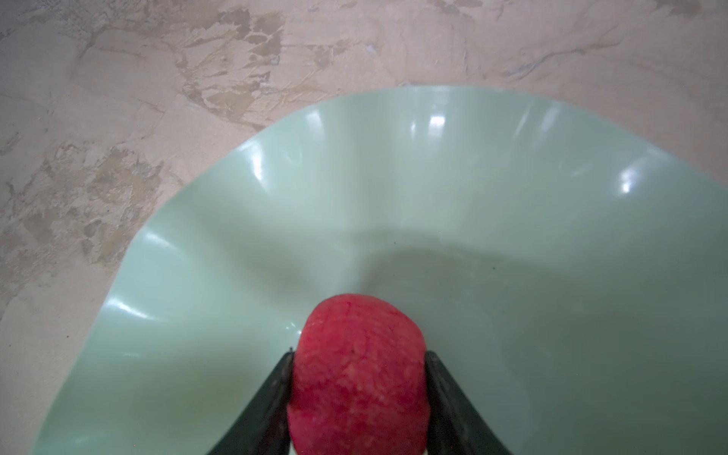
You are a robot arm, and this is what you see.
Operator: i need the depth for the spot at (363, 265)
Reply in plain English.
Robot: Somewhere near 13.6 cm.
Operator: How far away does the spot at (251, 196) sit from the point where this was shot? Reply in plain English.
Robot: I'd say 11.0 cm.
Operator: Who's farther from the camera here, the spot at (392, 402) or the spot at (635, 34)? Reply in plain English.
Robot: The spot at (635, 34) is more distant.
